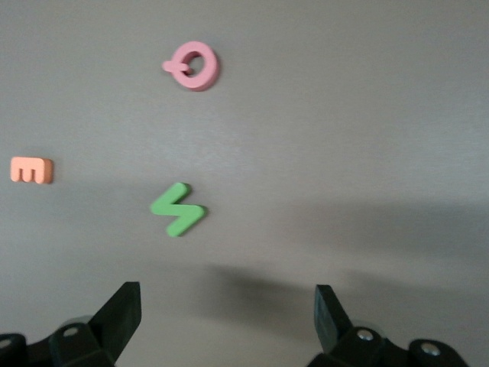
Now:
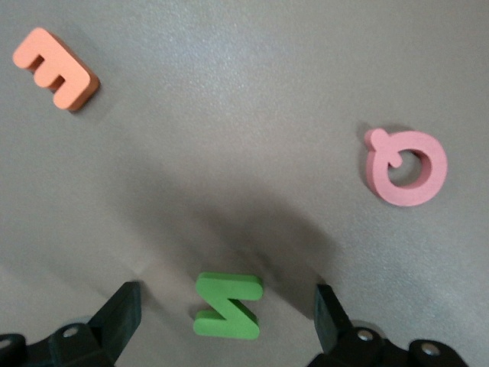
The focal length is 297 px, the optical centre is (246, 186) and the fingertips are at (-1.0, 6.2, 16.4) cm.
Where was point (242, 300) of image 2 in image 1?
[180, 199]
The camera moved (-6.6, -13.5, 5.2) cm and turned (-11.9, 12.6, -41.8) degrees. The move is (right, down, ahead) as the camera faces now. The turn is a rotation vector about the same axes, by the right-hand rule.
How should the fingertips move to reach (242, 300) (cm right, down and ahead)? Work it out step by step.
Match in image 1: (180, 199)
Lens distortion: small
Without the rotation = (180, 199) rotated by (11.9, -12.6, 41.8) degrees = (142, 63)
Parallax in y = 63 − 300 = -237 px
Pixels from centre = 63 − 186 = -123 px
Depth = (focal length × move down − pixels from centre × move ahead) ÷ parallax = (297 × (-13.5) − (-123) × 5.2) ÷ (-237) = (-4009.5 − (-639.6)) ÷ (-237) = -3369.9 ÷ (-237) = 14.2 cm
Right of the camera = (x − centre x) × depth ÷ focal length = (242 − 246) × 14.2 ÷ 297 = -0.2 cm
Down from the camera = (y − centre y) × depth ÷ focal length = (300 − 186) × 14.2 ÷ 297 = 5.5 cm
From the fingertips = (right, down, depth) − fingertips = (-0.2, 5.5, 14.2) − (-1.0, 6.2, 16.4) = (0.8, -0.7, -2.2) cm
Between the fingers? yes
